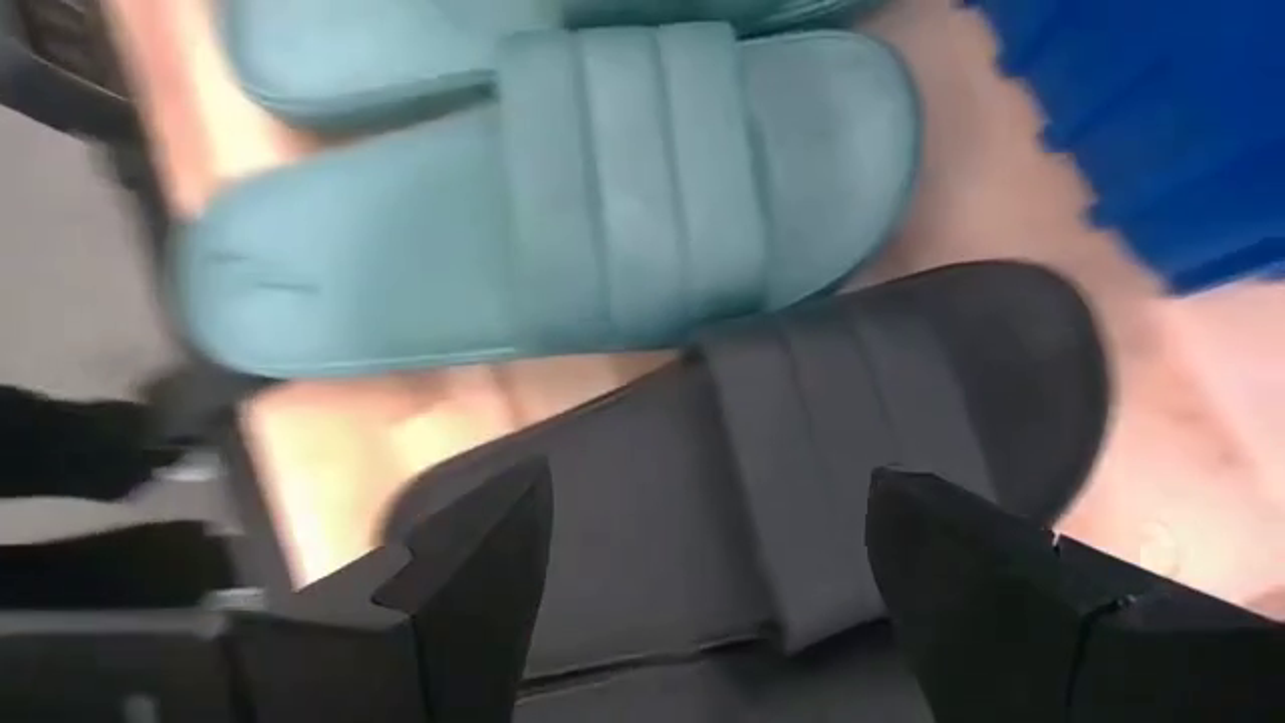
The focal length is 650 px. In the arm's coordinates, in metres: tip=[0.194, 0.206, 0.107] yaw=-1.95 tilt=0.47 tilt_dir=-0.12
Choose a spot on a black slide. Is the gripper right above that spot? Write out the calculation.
Black slide: at (804, 470)
Spot straight below the gripper: (718, 454)
Gap right in the picture ≈ 0.023 m
Gap up in the picture ≈ -0.004 m
Picture right, in the arm's axes = (cos(yaw), sin(yaw)) = (cos(-1.95), sin(-1.95)) = (-0.370, -0.929)
Picture up, in the arm's axes = (-sin(yaw), cos(yaw)) = (0.929, -0.370)
Move = gap right × picture right + gap up × picture up = 0.023 × (-0.370, -0.929) + (-0.004) × (0.929, -0.370) = (-0.012, -0.020) m
Goal = tip + move = (0.194, 0.206) + (-0.012, -0.020) = (0.182, 0.186) m
Distance to move = √((-0.012)² + (-0.020)²) = 0.023 m
Lined up (within 0.02 m)? 0.023 ≥ 0.02, so no
